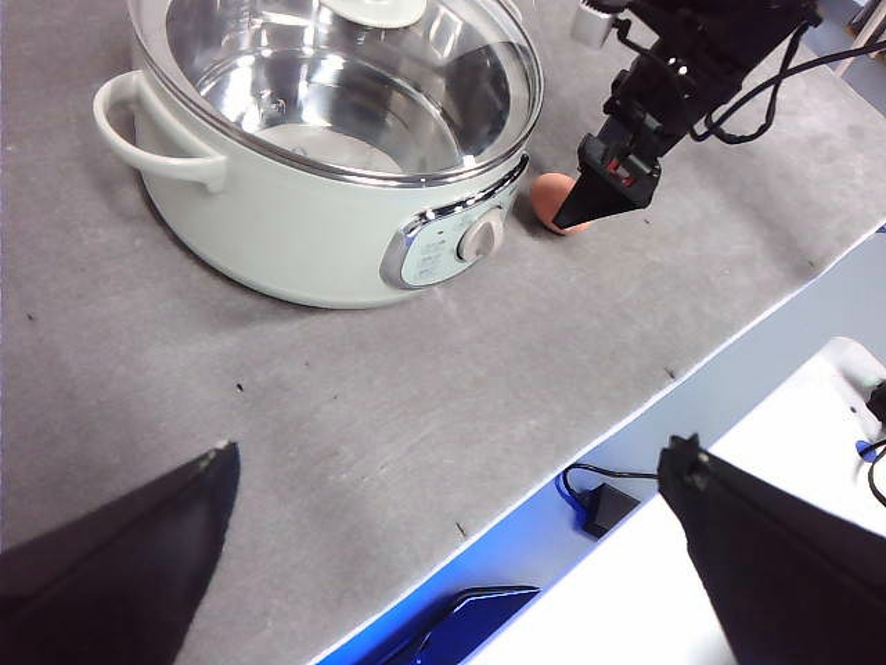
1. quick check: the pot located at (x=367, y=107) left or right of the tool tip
Left.
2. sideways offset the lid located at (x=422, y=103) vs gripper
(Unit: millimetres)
23 millimetres to the left, approximately.
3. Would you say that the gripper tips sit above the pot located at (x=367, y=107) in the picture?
No.
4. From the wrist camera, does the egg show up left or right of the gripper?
That's right.
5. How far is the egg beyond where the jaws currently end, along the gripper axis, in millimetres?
422 millimetres along the approach axis.
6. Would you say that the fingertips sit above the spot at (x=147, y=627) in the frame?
Yes.
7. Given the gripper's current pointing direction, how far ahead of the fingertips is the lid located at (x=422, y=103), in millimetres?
401 millimetres along the approach axis.
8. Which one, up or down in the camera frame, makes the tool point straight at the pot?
Head up to aim at the pot.
